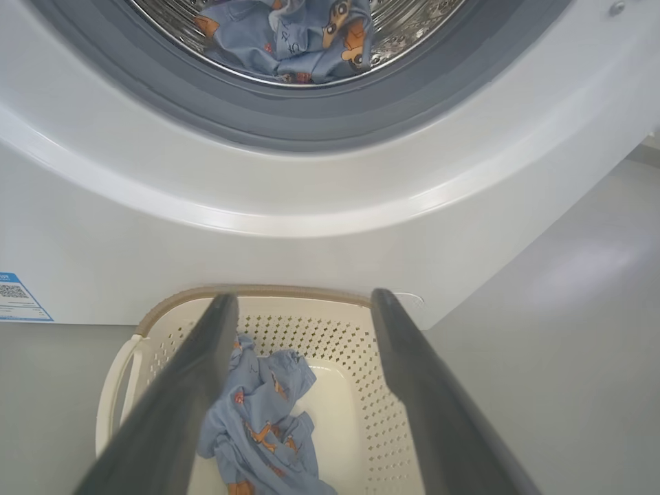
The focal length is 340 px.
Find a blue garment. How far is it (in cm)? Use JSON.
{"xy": [284, 40], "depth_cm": 25.9}
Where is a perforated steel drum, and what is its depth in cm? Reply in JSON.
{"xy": [406, 19], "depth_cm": 25.7}
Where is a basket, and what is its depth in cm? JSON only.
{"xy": [315, 322], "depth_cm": 39.3}
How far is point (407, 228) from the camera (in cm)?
30.7
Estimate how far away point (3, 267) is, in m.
0.276
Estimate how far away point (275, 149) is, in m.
0.245
